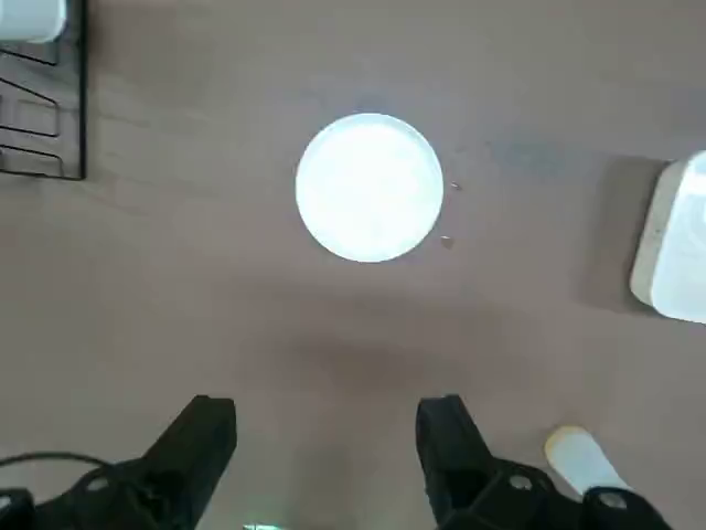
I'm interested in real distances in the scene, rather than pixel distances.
Distance from the spot at 565,182 to the spot at 236,81?

~442mm

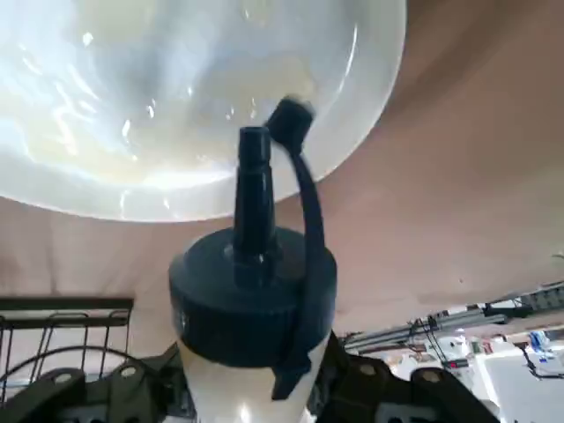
Distance from the spot at 408,225 to the spot at 484,172?

~86mm

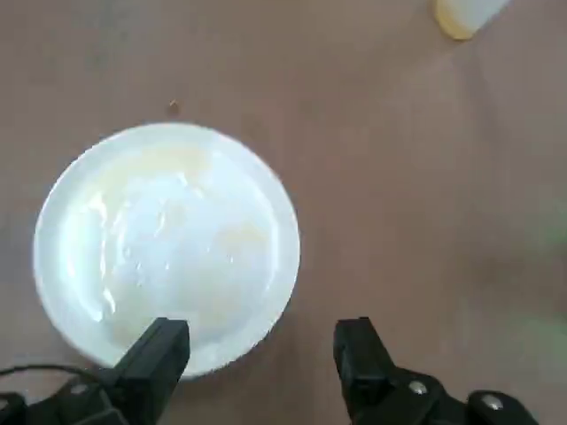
Distance from the spot at 409,173 to the spot at 462,69?

~192mm

